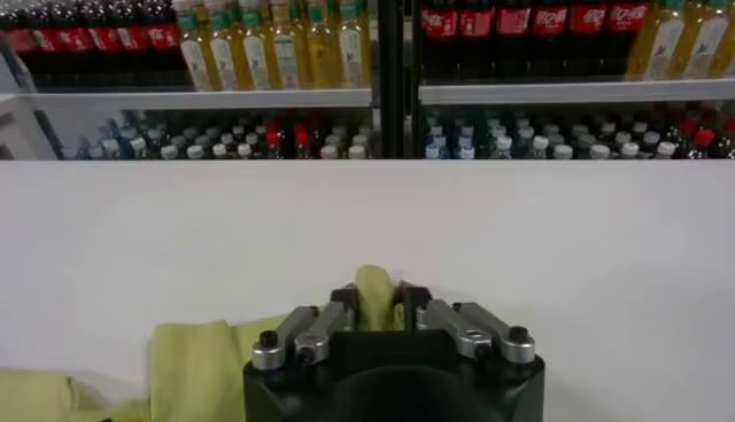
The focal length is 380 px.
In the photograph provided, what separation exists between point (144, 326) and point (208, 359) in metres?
0.046

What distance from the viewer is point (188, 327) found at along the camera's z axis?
0.216 meters

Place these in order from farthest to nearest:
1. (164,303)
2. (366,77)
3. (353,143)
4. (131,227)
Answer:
(353,143) > (366,77) > (131,227) > (164,303)

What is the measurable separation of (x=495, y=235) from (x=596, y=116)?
36.49 inches

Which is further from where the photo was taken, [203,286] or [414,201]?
[414,201]

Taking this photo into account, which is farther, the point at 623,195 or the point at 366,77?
the point at 366,77

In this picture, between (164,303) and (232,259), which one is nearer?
(164,303)

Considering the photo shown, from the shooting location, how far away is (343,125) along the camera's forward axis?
1.057 m

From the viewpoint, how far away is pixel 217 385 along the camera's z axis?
20.0cm

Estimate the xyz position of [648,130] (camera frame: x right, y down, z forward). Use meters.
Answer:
(0.682, -0.210, 0.929)

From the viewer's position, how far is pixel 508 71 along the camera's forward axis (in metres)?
0.807

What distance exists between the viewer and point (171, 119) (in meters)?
1.127

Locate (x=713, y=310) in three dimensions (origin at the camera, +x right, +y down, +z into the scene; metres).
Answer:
(0.190, 0.053, 0.210)

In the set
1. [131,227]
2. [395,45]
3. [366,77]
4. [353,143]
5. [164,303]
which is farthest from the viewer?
[353,143]

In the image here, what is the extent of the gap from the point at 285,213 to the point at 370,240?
79mm

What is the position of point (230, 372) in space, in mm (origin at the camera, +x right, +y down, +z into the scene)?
(-80, 88, 214)

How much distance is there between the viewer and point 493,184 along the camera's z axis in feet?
1.081

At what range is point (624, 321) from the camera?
0.677 feet

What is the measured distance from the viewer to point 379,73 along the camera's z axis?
72.3cm

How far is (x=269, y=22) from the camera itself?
32.30 inches

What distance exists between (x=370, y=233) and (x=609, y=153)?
84.3 cm

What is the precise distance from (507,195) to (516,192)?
0.010 meters

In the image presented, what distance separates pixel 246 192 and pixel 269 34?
61.6 centimetres
